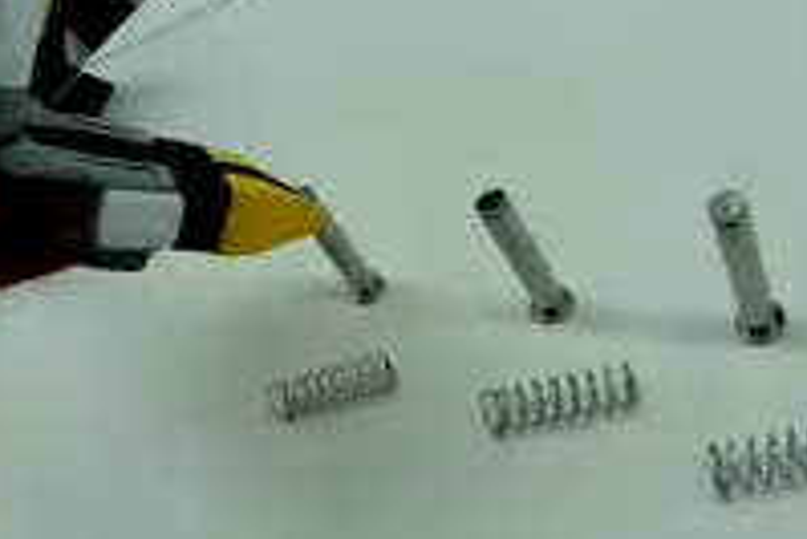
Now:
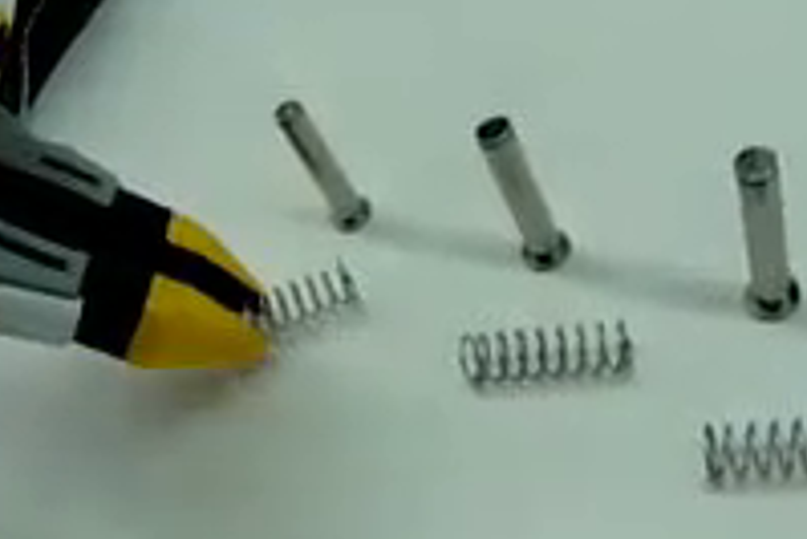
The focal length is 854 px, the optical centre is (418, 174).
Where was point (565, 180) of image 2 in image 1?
[558, 241]
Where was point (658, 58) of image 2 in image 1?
[637, 114]
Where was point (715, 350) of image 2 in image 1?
[713, 376]
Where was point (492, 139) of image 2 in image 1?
[491, 210]
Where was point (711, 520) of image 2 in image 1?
[718, 538]
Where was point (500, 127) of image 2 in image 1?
[497, 199]
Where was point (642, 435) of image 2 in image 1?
[651, 462]
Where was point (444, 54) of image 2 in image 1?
[438, 131]
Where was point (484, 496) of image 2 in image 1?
[515, 532]
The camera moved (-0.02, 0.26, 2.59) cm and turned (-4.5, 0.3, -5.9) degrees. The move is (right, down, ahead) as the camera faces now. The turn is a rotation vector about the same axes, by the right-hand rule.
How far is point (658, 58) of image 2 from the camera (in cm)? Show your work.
Match in image 1: (637, 114)
Lens distortion: too large to triangulate
Depth by eye ≈ 33.9 cm
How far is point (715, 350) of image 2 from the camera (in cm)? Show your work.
Match in image 1: (713, 376)
Lens distortion: too large to triangulate
Depth by eye ≈ 23.2 cm
